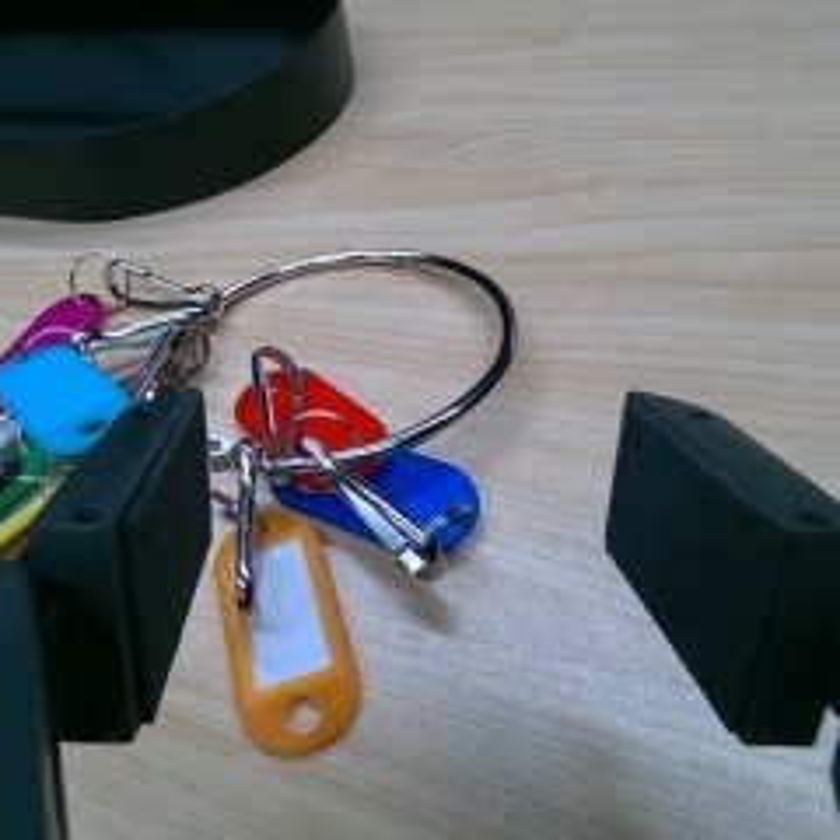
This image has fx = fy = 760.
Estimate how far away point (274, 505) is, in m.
0.160
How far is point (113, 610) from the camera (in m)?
0.070
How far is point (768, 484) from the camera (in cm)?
7.6
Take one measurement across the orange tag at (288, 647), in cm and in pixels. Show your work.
Real size ≈ 4.7 cm
Edges: (262, 512), (309, 749)
Size in pixels = sqrt((309 - 262)^2 + (749 - 512)^2) = 242 px
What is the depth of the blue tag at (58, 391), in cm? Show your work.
Real size ≈ 2.1 cm
Edges: (22, 428), (87, 364)
Size in pixels = sqrt((87 - 22)^2 + (428 - 364)^2) = 91 px
Depth = focal length * real size / size in pixels = 760 * 2.1 / 91 = 17.5 cm
